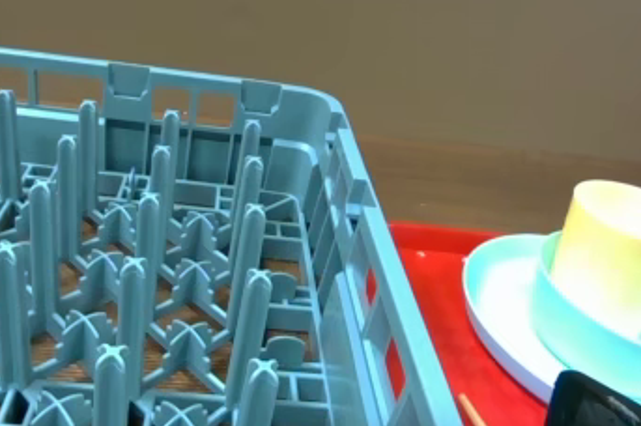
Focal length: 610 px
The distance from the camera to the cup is 331 millimetres.
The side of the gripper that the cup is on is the right.
